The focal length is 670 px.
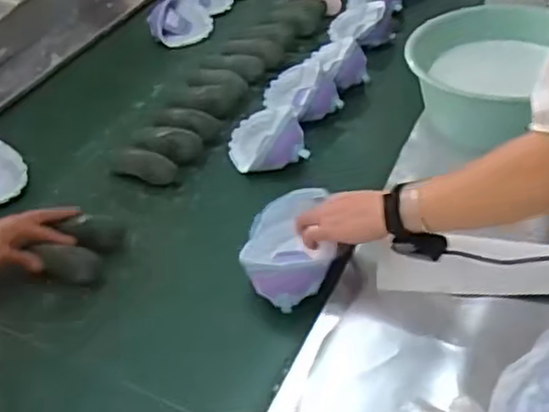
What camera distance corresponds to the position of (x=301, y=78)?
4.144 feet

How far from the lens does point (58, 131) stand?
1.264 m

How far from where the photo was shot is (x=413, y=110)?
1226 mm

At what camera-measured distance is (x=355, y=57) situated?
50.69 inches

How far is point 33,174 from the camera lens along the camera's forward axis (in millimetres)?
1171

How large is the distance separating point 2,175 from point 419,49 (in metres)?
0.739

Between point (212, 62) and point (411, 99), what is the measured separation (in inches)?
16.71

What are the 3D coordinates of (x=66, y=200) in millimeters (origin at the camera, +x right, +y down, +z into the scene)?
(-349, -10, 1135)

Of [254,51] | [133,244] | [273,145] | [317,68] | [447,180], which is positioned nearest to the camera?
[447,180]

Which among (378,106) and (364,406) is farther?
(378,106)

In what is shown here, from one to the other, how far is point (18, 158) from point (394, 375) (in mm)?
755

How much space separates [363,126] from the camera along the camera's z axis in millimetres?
1213

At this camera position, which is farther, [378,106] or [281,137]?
[378,106]

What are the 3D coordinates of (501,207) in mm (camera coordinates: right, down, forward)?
(244, 2, 722)

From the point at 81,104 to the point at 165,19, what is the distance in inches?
12.67

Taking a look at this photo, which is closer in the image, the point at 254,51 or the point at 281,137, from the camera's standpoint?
the point at 281,137

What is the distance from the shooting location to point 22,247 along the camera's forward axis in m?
0.979

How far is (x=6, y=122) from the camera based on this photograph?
1.310m

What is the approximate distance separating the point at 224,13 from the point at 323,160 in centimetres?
63.3

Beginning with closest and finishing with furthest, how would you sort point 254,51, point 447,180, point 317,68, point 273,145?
1. point 447,180
2. point 273,145
3. point 317,68
4. point 254,51

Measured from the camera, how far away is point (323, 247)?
0.881 metres

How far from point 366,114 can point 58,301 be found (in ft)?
2.128

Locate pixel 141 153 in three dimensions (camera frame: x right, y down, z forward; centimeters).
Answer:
(-21.6, -8.5, 109.1)
